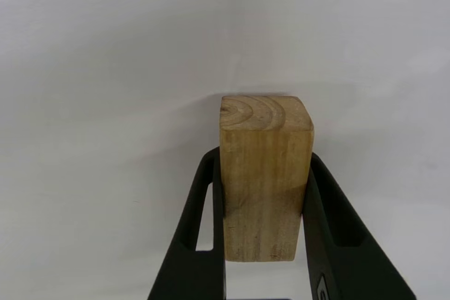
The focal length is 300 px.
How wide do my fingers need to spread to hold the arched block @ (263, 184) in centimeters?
3.0
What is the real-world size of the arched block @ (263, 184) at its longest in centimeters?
7.0
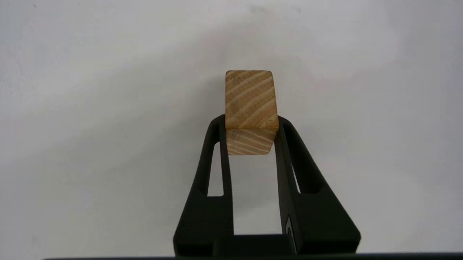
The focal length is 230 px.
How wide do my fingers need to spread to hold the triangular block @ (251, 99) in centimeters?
2.6
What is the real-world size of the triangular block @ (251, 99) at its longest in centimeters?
4.8
